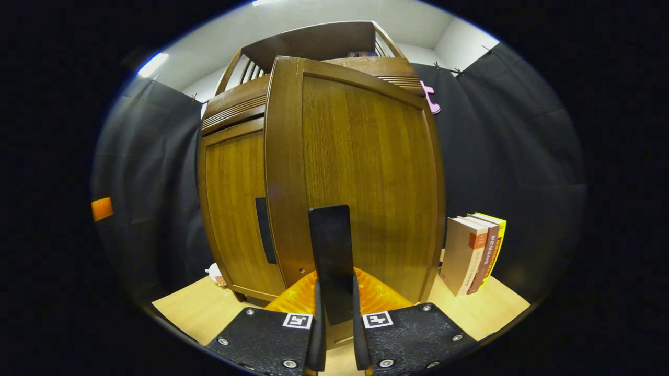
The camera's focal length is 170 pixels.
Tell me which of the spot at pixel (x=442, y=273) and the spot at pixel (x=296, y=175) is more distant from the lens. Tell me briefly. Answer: The spot at pixel (x=442, y=273), I'd say.
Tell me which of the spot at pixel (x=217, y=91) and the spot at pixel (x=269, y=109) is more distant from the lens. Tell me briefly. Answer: The spot at pixel (x=217, y=91), I'd say.
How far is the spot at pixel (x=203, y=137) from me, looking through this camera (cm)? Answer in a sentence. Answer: It's 33.8 cm away.
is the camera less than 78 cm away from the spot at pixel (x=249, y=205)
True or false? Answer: true
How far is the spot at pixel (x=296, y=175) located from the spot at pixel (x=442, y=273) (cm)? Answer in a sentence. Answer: It comes to 70.1 cm.
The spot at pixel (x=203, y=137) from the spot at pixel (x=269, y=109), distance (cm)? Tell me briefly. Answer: 37.4 cm
